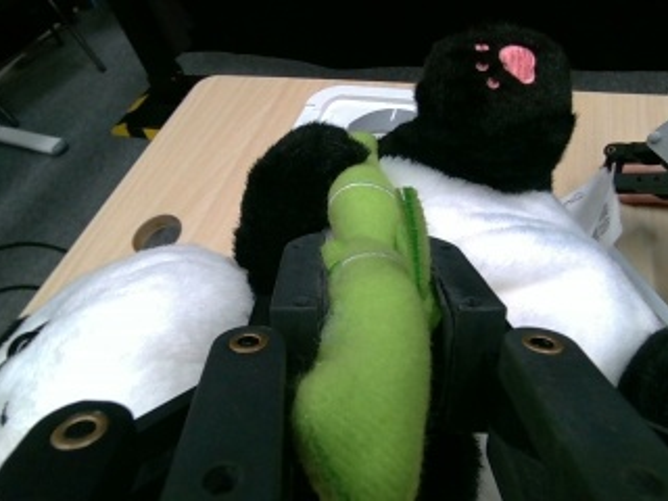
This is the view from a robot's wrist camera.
### Which of the lid at column 358, row 103 and pixel column 120, row 174 is the camera farther from?
Pixel column 120, row 174.

### Which of pixel column 629, row 220 and pixel column 32, row 157 is the camera farther from?
Pixel column 32, row 157.

### Which of pixel column 38, row 44 and pixel column 307, row 264 is the camera farther from?
Pixel column 38, row 44.

### Which of pixel column 101, row 224 and pixel column 15, row 193 is the camera farther from?
Pixel column 15, row 193.

### what is distance between the lid at column 358, row 103 and pixel column 101, row 224
~29.5 cm.

### Please determine how far apart pixel column 120, row 174 and pixel column 629, row 220 are.
~153.6 cm.

